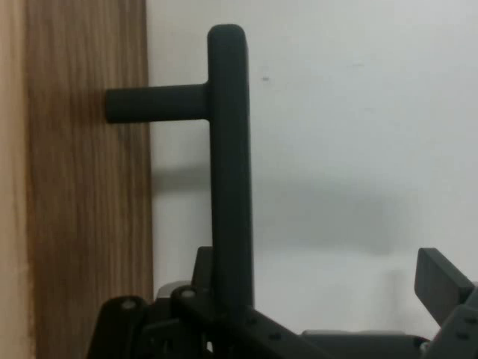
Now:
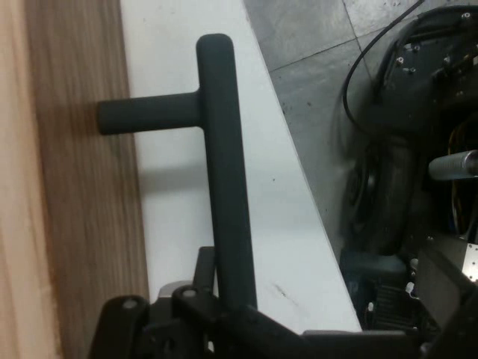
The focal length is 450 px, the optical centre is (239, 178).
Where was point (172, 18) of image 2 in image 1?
out of view
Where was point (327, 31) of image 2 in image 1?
out of view
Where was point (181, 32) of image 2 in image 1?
out of view
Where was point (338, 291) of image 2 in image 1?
out of view
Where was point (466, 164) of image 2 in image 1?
out of view
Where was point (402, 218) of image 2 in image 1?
out of view
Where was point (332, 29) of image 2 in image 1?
out of view
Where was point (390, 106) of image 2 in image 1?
out of view
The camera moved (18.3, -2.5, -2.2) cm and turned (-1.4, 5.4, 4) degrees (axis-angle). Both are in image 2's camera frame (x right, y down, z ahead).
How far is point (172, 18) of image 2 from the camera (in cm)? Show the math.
Same point in image 1: out of view, so can't triangulate
Estimated depth ≈ 24.3 cm
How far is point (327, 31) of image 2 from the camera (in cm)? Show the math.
Same point in image 1: out of view, so can't triangulate
Estimated depth ≈ 86.1 cm
